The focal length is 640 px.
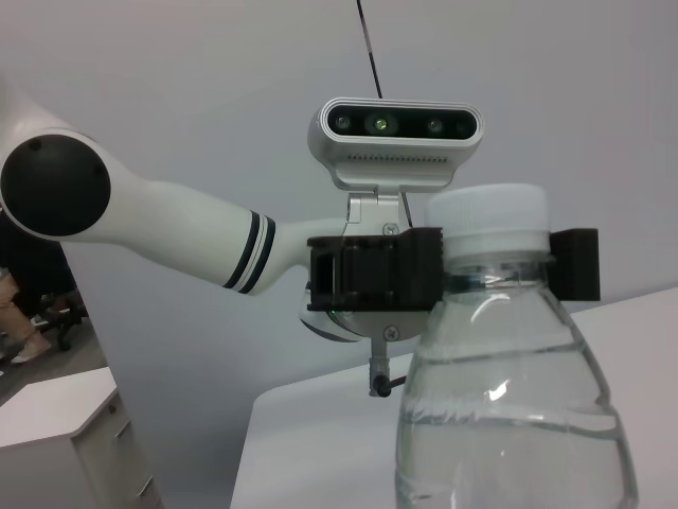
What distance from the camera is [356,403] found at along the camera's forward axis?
702 millimetres

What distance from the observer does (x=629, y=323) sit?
72.9 cm

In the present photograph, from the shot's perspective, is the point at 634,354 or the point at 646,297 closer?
the point at 634,354

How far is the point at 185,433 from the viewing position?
807 mm

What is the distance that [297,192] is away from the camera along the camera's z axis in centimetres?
75.0

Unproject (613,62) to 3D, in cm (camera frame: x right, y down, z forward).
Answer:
(29.9, -21.7, 72.3)

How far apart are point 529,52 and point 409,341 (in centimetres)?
36.8

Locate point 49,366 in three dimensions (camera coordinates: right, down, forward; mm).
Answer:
(-1568, 581, 3419)

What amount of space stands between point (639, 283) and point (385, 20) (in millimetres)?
438

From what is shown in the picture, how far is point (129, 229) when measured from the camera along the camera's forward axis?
15.46 inches

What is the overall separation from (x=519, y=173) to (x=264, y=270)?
435 mm

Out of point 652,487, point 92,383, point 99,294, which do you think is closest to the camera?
point 652,487

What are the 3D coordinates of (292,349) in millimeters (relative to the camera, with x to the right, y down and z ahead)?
(-66, 115, 789)

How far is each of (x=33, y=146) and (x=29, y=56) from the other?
0.40m

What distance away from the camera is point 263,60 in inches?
28.13

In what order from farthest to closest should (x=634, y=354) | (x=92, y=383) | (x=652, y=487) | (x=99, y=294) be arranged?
1. (x=92, y=383)
2. (x=99, y=294)
3. (x=634, y=354)
4. (x=652, y=487)

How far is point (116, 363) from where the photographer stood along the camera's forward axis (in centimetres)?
77.6

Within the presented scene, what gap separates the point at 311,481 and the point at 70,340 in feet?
11.83

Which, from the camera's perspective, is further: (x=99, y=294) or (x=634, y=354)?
(x=99, y=294)

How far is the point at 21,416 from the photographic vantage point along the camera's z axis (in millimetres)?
1545

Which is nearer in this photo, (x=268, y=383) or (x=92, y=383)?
(x=268, y=383)

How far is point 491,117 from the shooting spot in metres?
0.74

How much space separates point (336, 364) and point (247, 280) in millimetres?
401
